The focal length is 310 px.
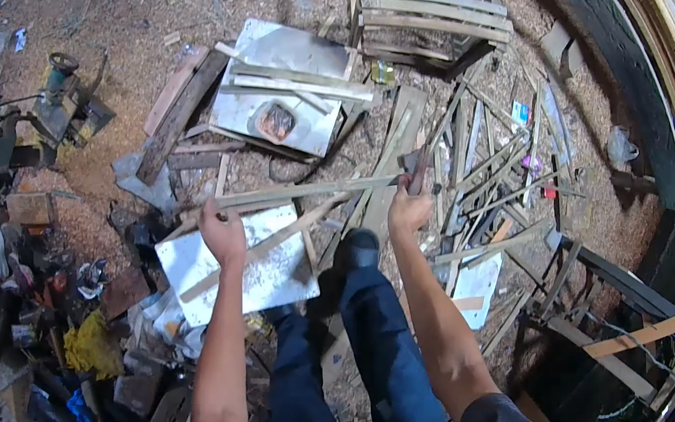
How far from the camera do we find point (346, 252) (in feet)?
3.30

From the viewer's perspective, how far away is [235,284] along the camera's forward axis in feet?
1.38

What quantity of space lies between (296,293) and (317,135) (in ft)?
1.31

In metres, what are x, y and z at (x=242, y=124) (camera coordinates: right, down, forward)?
(-0.239, -0.224, 0.737)

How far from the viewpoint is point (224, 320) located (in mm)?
365

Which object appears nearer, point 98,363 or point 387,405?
point 387,405

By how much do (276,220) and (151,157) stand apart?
1.815ft

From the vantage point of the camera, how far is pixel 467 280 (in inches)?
42.64

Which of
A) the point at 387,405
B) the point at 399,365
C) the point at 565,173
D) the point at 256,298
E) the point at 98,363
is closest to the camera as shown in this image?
the point at 387,405

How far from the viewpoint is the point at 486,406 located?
0.23 m

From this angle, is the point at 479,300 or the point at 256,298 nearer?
the point at 256,298

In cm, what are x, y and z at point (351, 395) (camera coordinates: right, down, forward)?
(7.3, 81.3, 118.1)

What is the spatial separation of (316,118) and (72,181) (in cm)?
84.7

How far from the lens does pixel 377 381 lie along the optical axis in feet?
1.94

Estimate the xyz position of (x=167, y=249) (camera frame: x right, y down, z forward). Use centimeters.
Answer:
(-38.3, 8.4, 61.4)

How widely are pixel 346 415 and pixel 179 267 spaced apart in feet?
3.58

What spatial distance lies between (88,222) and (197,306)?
0.68 m

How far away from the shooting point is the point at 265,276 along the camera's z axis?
2.221 ft

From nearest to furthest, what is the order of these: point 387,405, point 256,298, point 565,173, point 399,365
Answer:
point 387,405, point 399,365, point 256,298, point 565,173

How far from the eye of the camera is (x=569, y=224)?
3.770ft

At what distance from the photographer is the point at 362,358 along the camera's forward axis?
715mm

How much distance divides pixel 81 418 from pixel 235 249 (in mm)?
1021

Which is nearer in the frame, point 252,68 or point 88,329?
point 252,68
